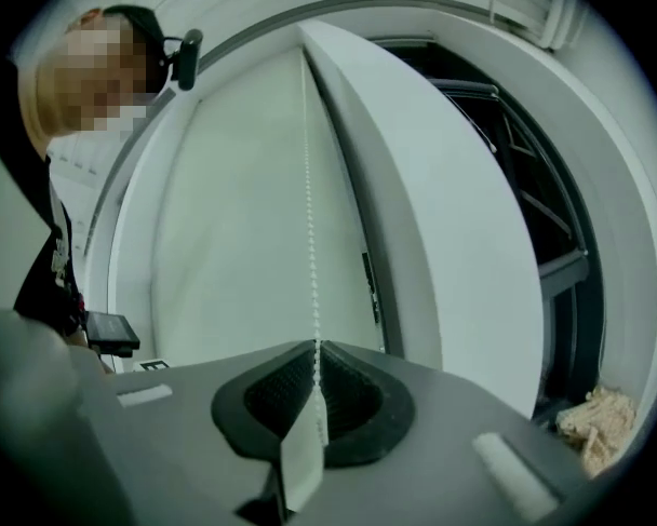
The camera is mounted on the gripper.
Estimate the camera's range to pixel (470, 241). About 0.083 meters.
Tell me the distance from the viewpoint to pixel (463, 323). About 0.080 meters.
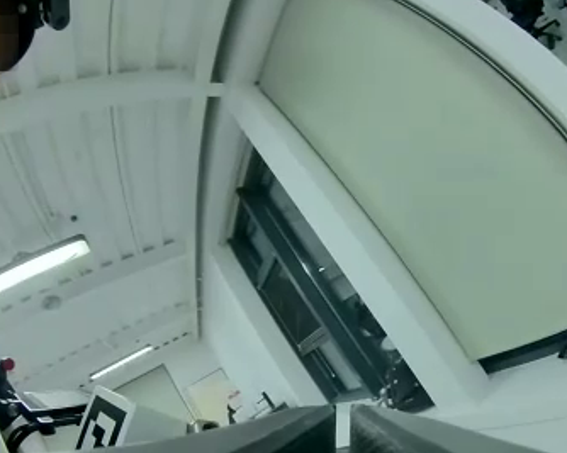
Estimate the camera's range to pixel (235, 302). About 2.439 meters.
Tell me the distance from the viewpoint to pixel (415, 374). About 0.892 meters.
